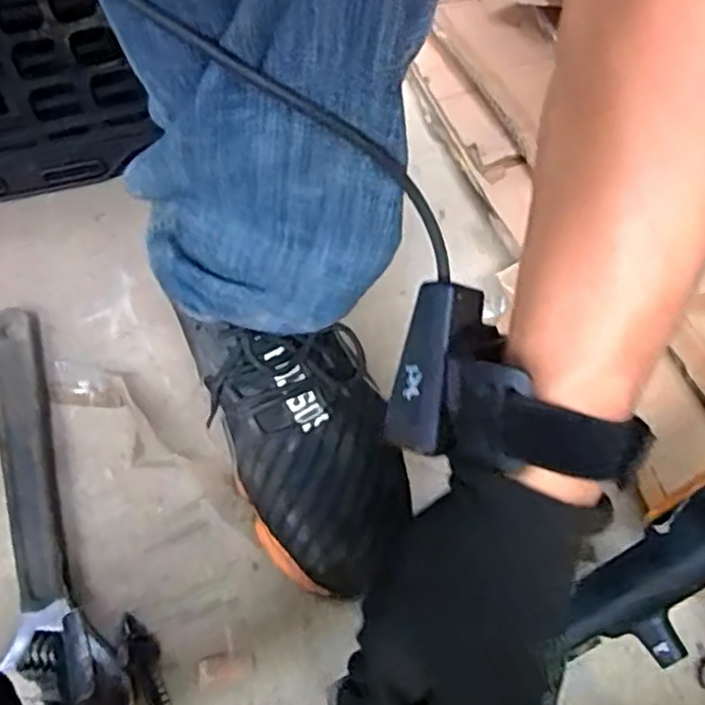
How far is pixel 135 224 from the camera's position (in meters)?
0.550

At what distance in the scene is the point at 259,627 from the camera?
409mm

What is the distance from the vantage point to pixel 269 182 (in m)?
0.269

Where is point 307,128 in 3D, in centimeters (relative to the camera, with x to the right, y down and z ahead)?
(-1.6, -7.8, 24.1)

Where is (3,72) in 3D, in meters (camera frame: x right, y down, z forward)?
(-0.236, -0.189, 0.464)

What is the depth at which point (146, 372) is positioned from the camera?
0.482 m

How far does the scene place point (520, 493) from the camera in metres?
0.225

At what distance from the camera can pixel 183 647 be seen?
0.401 m

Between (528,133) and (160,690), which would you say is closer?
(160,690)

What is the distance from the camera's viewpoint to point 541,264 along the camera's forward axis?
236 millimetres

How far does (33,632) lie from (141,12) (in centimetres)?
33.6

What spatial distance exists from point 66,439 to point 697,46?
1.352ft

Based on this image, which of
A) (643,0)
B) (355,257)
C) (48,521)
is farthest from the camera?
(48,521)

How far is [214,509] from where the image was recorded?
1.433ft

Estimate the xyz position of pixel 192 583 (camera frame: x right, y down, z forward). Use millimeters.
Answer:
(-96, 138, 419)

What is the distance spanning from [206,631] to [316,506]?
0.103 meters

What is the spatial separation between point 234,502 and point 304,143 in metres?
0.255

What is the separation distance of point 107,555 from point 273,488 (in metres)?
0.119

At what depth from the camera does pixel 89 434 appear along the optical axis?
1.511 feet

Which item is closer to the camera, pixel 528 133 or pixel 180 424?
pixel 180 424

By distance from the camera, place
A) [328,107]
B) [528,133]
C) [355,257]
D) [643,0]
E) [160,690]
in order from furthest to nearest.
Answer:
[528,133], [160,690], [355,257], [328,107], [643,0]

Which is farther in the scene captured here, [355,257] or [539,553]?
[355,257]

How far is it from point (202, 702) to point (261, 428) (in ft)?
0.502
